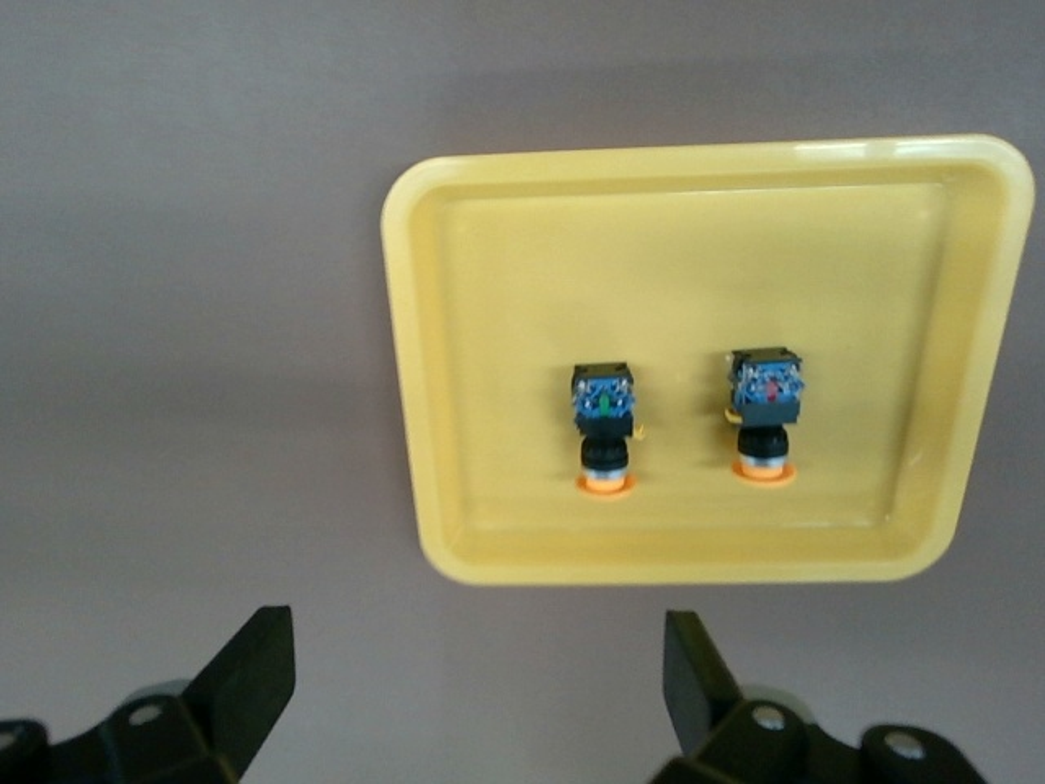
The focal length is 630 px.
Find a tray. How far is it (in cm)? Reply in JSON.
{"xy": [866, 253], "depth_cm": 35.3}
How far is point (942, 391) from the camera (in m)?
0.365
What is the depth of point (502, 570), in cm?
41.2
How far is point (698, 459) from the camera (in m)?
0.406
